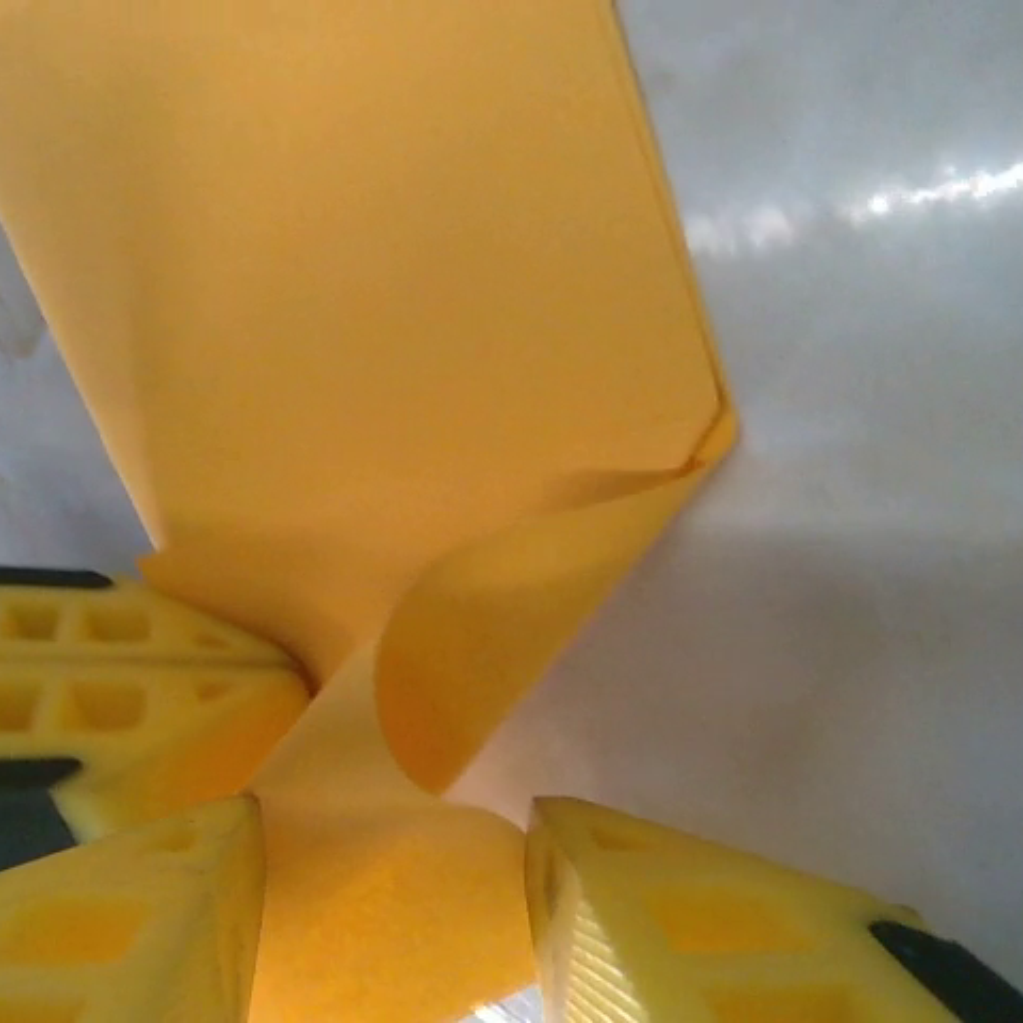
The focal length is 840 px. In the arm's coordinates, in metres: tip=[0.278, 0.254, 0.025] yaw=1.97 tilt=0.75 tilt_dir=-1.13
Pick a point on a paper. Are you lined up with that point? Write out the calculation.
Paper: at (354, 261)
Going straight down, the gripper lands at: (403, 830)
Offset right in the picture ≈ -0.020 m
Offset up in the picture ≈ 0.057 m
Picture right, in the arm's axes = (cos(yaw), sin(yaw)) = (cos(1.97), sin(1.97)) = (-0.389, 0.921)
Picture up, in the arm's axes = (-sin(yaw), cos(yaw)) = (-0.921, -0.389)
Move = offset right * picture right + offset up * picture up = -0.020 * (-0.389, 0.921) + 0.057 * (-0.921, -0.389) = (-0.045, -0.041) m
New position = tip + move = (0.278, 0.254) + (-0.045, -0.041) = (0.233, 0.213) m
Length of the move = sqrt((-0.045)^2 + (-0.041)^2) = 0.061 m
Lined up (within 0.02 m)? 0.061 >= 0.02, so no
